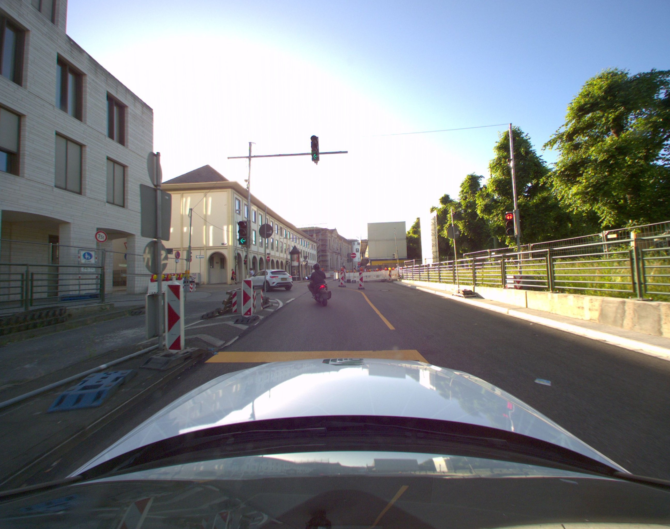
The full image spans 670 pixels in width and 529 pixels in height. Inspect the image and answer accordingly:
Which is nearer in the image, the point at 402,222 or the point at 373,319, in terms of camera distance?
the point at 373,319

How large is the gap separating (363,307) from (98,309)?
8.59m

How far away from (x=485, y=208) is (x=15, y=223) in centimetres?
2720

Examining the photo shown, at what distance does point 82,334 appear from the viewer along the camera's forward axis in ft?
19.5

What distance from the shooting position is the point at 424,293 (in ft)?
45.1

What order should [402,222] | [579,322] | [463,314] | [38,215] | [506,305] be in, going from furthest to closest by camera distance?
[402,222] > [38,215] > [506,305] > [463,314] > [579,322]

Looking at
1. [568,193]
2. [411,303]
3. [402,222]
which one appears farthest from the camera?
[402,222]

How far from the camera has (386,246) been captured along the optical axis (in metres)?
39.7

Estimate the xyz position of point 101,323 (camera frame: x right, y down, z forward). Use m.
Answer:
(-6.72, 1.69, 7.08)

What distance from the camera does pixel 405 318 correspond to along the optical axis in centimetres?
713

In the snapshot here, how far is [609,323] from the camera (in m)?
5.37

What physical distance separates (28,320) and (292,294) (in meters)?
9.77

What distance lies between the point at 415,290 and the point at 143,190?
1379cm

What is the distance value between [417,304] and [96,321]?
405 inches

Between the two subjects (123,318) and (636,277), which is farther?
(123,318)

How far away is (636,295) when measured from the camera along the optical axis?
501 cm

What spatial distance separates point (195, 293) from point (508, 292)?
1770 cm

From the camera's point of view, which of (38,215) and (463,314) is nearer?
(463,314)

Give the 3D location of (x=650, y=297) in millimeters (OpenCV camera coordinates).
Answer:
(6517, 722, 5252)

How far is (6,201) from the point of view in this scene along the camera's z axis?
9.67 m

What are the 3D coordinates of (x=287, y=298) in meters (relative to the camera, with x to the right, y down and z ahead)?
(-2.62, 1.74, 12.50)

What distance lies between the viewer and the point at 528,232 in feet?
56.4

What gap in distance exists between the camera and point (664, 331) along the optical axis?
448cm
